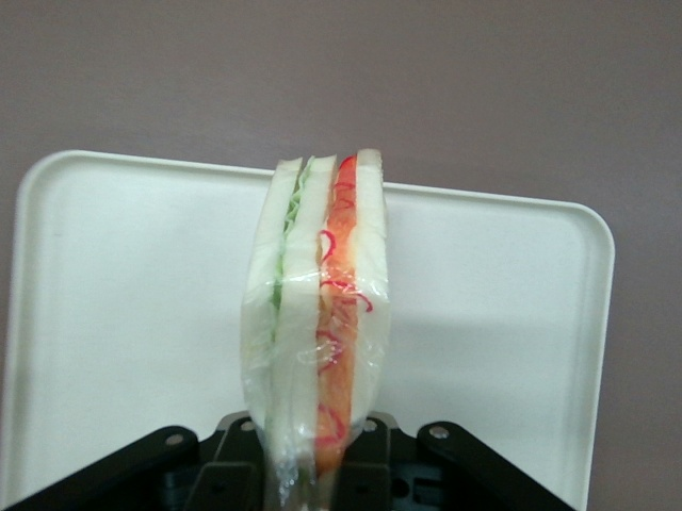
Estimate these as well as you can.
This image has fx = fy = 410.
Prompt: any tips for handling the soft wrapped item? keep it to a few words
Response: Grip lightly, don't squash it

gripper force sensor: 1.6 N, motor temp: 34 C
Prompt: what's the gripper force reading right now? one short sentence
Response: The gripper force reads 1.6 N.

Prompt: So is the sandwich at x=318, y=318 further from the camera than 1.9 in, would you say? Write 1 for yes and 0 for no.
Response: 1

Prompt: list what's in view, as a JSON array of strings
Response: ["wrapped sandwich", "white tray", "black gripper fingers", "grey-brown surface"]

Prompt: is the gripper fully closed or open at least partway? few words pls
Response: Open at least partway

